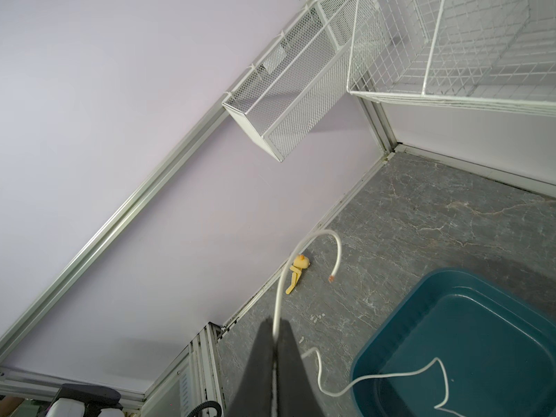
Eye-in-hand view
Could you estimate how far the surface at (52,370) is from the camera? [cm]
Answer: About 57.1 cm.
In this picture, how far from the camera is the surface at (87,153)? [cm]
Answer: The depth is 41.8 cm.
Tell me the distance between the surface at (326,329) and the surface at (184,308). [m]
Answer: Roughly 0.389 m in a straight line.
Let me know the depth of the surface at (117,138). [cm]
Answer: 42.6 cm or so.
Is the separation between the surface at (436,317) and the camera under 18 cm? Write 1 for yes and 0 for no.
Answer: 0
